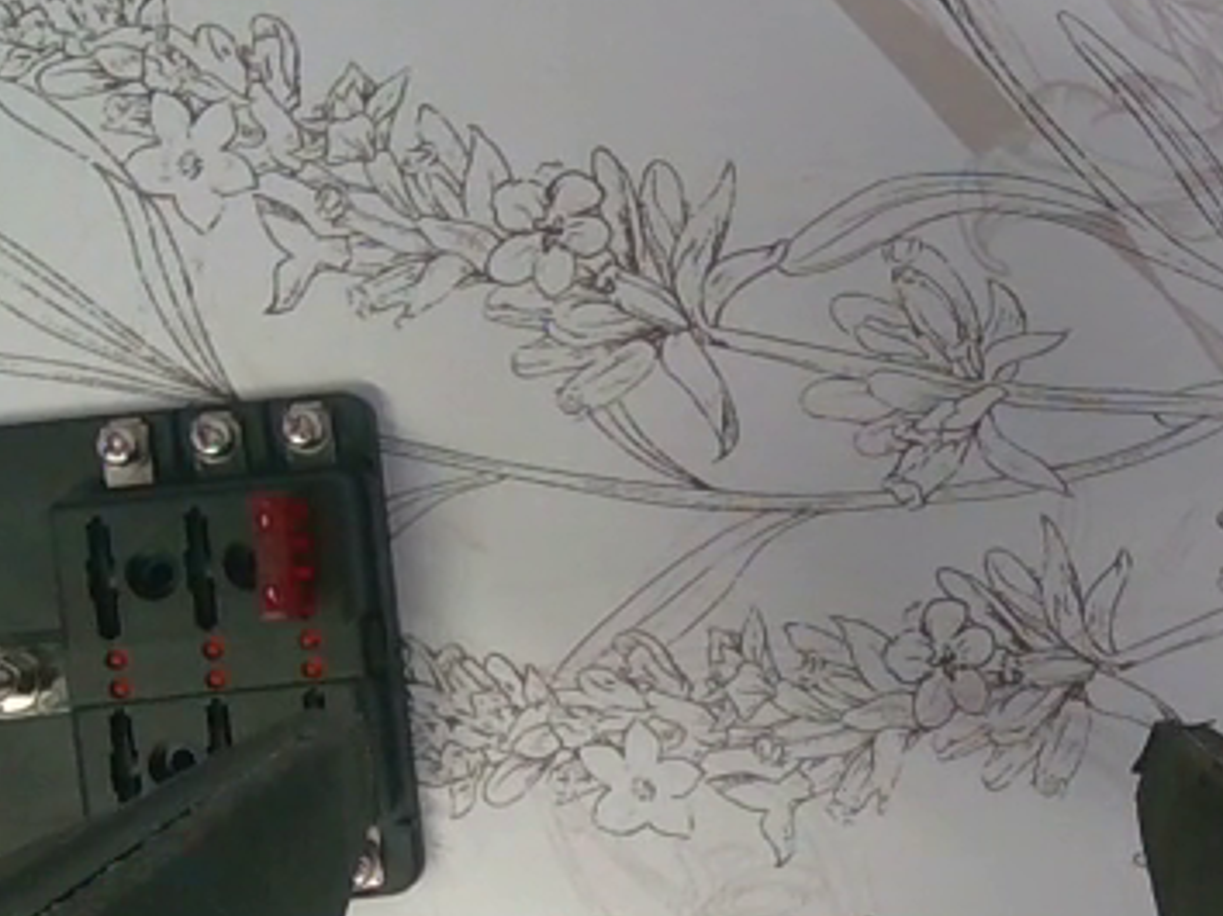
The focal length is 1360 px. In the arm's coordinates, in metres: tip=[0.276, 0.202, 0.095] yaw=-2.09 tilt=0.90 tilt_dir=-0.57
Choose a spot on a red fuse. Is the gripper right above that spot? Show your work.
Red fuse: pixel (274, 513)
Spot straight below the gripper: (711, 701)
Offset right in the picture ~ -0.066 m
Offset up in the picture ~ 0.031 m
Picture right, in the arm's axes = (cos(yaw), sin(yaw)) = (cos(-2.09), sin(-2.09)) = (-0.496, -0.868)
Picture up, in the arm's axes = (-sin(yaw), cos(yaw)) = (0.868, -0.496)
Move = offset right * picture right + offset up * picture up = -0.066 * (-0.496, -0.868) + 0.031 * (0.868, -0.496) = (0.060, 0.042) m
Goal = tip + move = (0.276, 0.202) + (0.060, 0.042) = (0.336, 0.244) m
Length of the move = sqrt(0.060**2 + 0.042**2) = 0.073 m
Lined up (within 0.02 m)? 0.073 >= 0.02, so no
